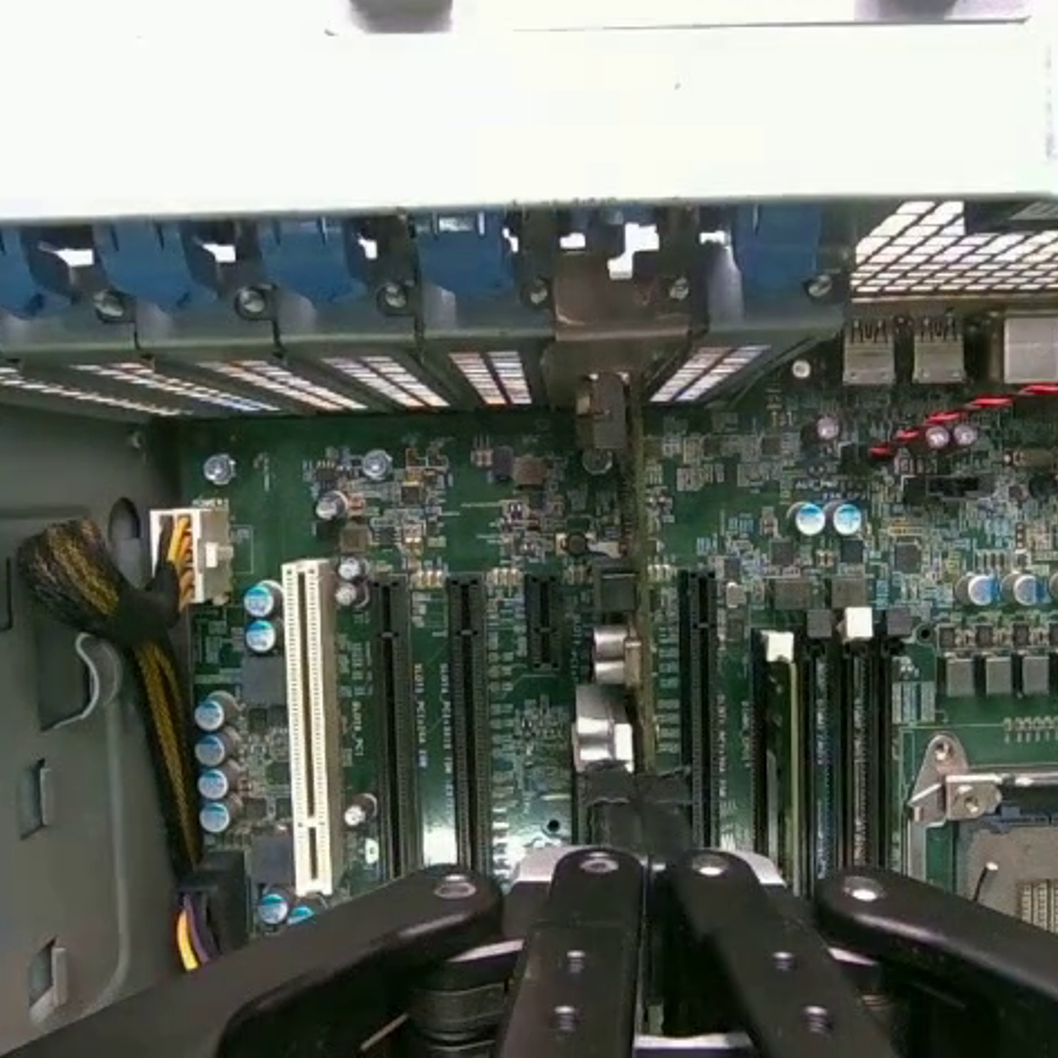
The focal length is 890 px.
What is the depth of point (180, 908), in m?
0.22
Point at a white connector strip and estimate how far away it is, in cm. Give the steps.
Location: (308, 581)
Opposite edges: (308, 561), (319, 892)
Span in the image = sqrt((319 - 308)^2 + (892 - 561)^2) = 331 px
Real span: about 8.6 cm
Depth = focal length * real span / span in the image = 890 * 8.6 / 331 = 23.1 cm
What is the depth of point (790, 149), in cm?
8.6
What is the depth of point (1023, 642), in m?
0.24
